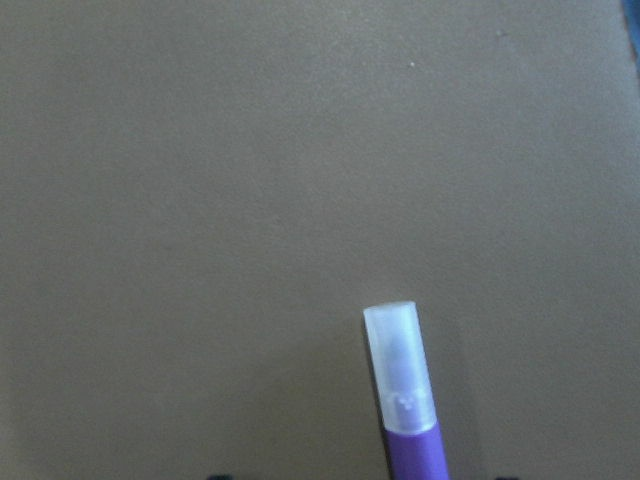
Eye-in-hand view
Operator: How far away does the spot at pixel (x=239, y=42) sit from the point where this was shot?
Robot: 0.155 m.
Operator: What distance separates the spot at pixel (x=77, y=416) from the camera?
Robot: 0.148 m.
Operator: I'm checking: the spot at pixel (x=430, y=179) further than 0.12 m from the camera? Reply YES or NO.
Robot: YES.
